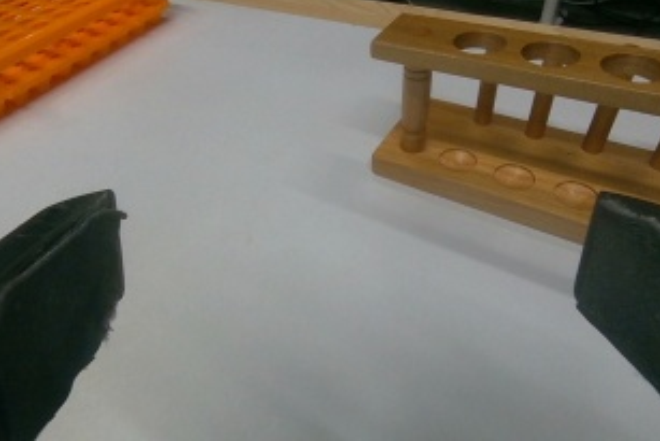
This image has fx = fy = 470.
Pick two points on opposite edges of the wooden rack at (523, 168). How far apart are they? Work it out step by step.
Actual size ~ 9.0 cm
Edge pixels: (551, 232), (579, 40)
Size in the image = sqrt((579 - 551)**2 + (232 - 40)**2) = 194 px
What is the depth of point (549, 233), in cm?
23.0
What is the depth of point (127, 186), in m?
0.298
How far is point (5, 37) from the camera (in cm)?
38.0
